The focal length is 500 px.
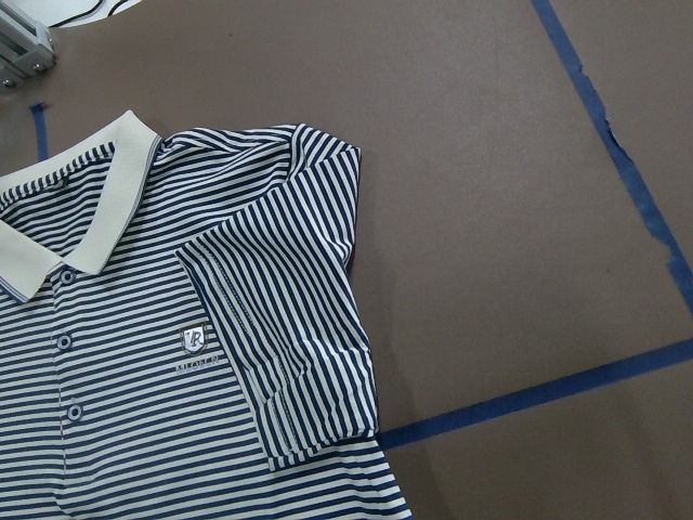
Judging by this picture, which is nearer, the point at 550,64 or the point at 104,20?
the point at 550,64

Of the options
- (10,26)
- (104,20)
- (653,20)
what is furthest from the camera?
(104,20)

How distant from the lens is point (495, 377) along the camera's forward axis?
0.285 m

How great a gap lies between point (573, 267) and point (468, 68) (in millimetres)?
150

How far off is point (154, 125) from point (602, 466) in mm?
385

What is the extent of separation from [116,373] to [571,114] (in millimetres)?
345

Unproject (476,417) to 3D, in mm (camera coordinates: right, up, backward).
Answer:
(73, -90, -282)

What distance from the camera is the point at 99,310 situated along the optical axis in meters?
0.362

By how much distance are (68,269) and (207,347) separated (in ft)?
0.437

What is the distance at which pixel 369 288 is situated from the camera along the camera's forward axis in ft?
1.043

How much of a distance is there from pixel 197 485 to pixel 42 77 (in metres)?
0.375

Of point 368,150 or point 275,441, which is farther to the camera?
point 368,150

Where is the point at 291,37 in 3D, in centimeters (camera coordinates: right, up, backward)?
(-4.3, 17.0, -38.6)

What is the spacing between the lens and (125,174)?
381 millimetres

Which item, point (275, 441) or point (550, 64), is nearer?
point (275, 441)

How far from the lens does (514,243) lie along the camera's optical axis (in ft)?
0.987

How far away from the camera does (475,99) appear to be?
33.2 centimetres

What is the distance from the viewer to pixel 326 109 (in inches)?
14.25

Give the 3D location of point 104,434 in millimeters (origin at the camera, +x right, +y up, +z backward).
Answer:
(-162, -118, -333)

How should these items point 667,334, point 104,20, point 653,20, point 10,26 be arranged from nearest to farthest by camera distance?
point 667,334, point 653,20, point 10,26, point 104,20

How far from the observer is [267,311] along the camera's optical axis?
1.048 feet

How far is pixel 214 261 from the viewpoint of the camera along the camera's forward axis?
1.139 feet

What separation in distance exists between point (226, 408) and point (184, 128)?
0.712ft
